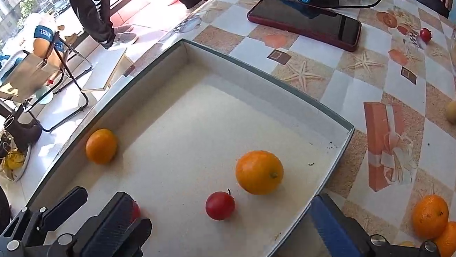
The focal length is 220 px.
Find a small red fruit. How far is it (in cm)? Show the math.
Location: (219, 204)
Endpoints: (205, 207), (235, 203)
Span in pixels = sqrt((235 - 205)^2 + (207 - 203)^2) = 30 px
Actual span ≈ 2.2 cm
Distance from the camera = focal length * actual span / span in pixels = 220 * 2.2 / 30 = 16.1 cm
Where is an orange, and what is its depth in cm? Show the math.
Location: (260, 171)
Endpoints: (235, 172), (283, 172)
Span in pixels = 283 - 235 = 48 px
Actual span ≈ 3.4 cm
Distance from the camera = focal length * actual span / span in pixels = 220 * 3.4 / 48 = 15.6 cm
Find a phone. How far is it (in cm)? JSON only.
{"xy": [330, 27], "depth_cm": 23.9}
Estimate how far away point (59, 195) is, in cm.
19.9
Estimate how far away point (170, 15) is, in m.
1.390
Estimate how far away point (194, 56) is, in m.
0.243
